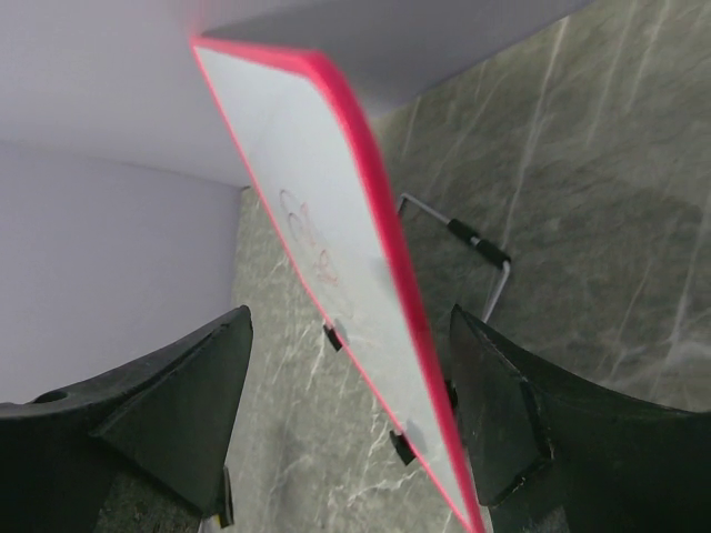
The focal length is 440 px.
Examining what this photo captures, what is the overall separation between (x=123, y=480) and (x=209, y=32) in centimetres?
36.1

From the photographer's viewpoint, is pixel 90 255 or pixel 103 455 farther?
pixel 90 255

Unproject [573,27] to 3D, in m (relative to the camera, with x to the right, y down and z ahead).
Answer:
(0.128, -0.145, 0.263)

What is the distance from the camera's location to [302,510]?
52.5 cm

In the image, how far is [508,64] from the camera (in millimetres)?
307

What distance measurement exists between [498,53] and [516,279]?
0.549ft

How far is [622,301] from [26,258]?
93.3 cm

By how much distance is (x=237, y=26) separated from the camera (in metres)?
0.331

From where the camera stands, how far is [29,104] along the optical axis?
0.568 m

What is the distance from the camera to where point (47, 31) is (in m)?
0.370

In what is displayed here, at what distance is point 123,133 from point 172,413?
698 millimetres

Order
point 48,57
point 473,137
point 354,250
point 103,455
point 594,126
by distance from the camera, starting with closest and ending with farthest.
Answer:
point 103,455, point 354,250, point 594,126, point 473,137, point 48,57

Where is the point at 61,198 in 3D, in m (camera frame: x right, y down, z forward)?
(-0.566, -0.125, 0.807)

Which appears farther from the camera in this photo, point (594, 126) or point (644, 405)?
point (594, 126)

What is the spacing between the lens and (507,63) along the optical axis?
308 millimetres

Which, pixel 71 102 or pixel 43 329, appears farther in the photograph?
pixel 43 329

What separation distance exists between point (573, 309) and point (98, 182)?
88.5 cm

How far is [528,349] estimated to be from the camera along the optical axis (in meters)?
0.269

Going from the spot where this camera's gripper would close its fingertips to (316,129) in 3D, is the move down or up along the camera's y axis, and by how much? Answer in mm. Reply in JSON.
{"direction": "up", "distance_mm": 60}

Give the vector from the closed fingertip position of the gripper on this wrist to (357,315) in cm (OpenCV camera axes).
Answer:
(0.1, 1.0, 9.6)

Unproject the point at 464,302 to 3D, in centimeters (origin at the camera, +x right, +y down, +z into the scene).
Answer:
(7.4, 2.8, 32.2)

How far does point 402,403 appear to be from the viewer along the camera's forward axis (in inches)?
9.77

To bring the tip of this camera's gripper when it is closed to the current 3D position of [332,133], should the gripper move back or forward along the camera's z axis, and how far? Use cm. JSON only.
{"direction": "back", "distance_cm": 3.0}

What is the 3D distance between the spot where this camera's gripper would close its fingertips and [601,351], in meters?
0.155

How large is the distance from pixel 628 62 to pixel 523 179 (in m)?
0.084

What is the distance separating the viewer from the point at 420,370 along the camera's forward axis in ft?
0.534

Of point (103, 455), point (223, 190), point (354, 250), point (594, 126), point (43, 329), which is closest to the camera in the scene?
point (103, 455)
